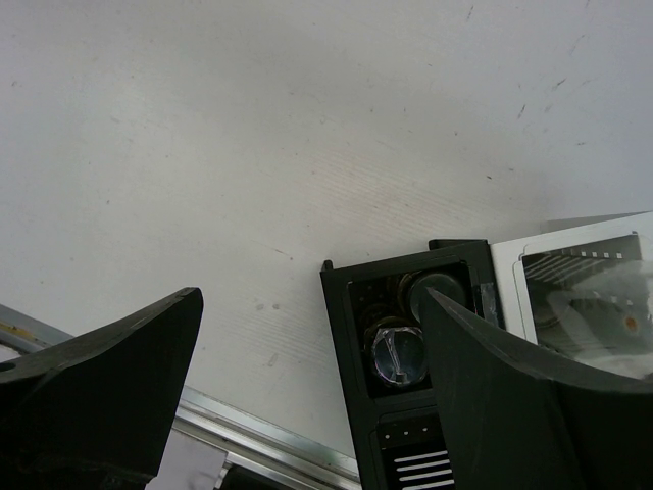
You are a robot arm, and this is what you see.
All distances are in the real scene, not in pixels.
The straight-line distance between pixel (565, 274) and pixel (273, 26) is 32.6 cm.
The actual distance between pixel (510, 321) and pixel (479, 22) is close to 28.5 cm.
The actual distance between pixel (184, 361) and pixel (296, 251) is close to 25.1 cm.
